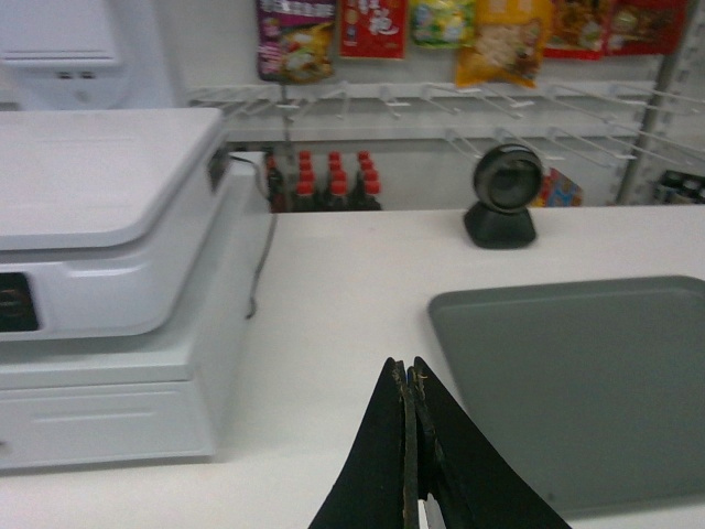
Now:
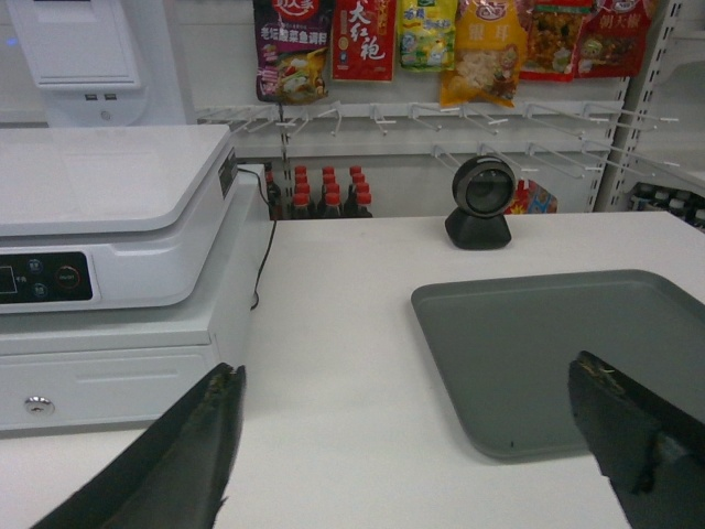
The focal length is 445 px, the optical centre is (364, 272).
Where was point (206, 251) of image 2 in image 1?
[189, 262]
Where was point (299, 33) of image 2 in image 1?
[303, 5]
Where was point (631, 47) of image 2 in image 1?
[669, 21]
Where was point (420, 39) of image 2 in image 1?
[435, 12]
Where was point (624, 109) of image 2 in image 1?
[656, 90]
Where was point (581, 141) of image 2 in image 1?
[606, 125]
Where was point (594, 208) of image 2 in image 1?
[618, 198]
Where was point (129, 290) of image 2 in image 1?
[88, 317]
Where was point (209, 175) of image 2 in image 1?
[194, 171]
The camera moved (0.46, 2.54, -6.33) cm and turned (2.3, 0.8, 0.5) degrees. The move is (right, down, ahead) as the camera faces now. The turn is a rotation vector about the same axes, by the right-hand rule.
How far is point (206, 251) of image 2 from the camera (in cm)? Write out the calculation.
In image 1: (189, 262)
Lens distortion: small
Corrected for the turn = (189, 262) rotated by (-2.3, -0.8, -0.5) degrees = (182, 281)
Parallax in y = 281 - 251 = 30 px
Pixels from centre = 281 - 272 = 9 px
Depth = (focal length * move down - pixels from centre * move ahead) / parallax = (445 * 2.54 - 9 * (-6.33)) / 30 = (1130.3 - (-56.97)) / 30 = 1187.27 / 30 = 39.6 cm
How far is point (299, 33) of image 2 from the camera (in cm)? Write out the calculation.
In image 1: (303, 5)
Lens distortion: small
Corrected for the turn = (303, 5) rotated by (-2.3, -0.8, -0.5) degrees = (296, 29)
Parallax in y = 29 - 33 = -4 px, too small to triangulate
Depth: about 96.8 cm
